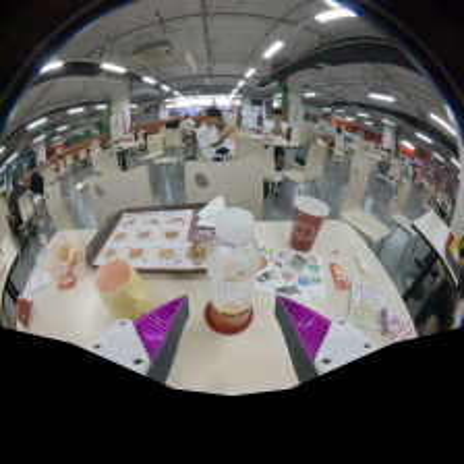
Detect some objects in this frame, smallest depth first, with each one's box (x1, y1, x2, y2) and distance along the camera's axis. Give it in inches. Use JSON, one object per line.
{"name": "clear plastic bottle", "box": [207, 207, 261, 329], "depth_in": 7.4}
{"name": "yellow mug", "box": [95, 261, 155, 321], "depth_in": 9.5}
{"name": "red round coaster", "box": [205, 302, 253, 336], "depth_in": 11.4}
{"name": "red sauce packet", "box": [329, 263, 350, 290], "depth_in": 14.2}
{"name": "red paper cup", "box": [290, 197, 329, 253], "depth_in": 14.7}
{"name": "paper sheet with stickers", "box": [257, 244, 325, 302], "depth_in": 15.0}
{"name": "brown serving tray", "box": [85, 203, 213, 273], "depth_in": 16.9}
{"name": "paper sheet with stickers", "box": [93, 209, 205, 269], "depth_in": 18.3}
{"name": "white crumpled napkin", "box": [197, 197, 226, 228], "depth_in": 21.4}
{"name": "beige chair", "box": [89, 166, 155, 226], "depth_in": 27.1}
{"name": "beige chair", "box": [184, 157, 263, 222], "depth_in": 30.6}
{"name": "beige chair", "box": [340, 151, 389, 244], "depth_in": 50.5}
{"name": "beige chair", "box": [238, 135, 278, 186], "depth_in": 62.3}
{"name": "beige chair", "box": [99, 149, 120, 176], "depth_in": 66.5}
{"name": "beige chair", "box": [282, 143, 325, 197], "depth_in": 67.8}
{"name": "beige chair", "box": [139, 133, 164, 162], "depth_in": 116.7}

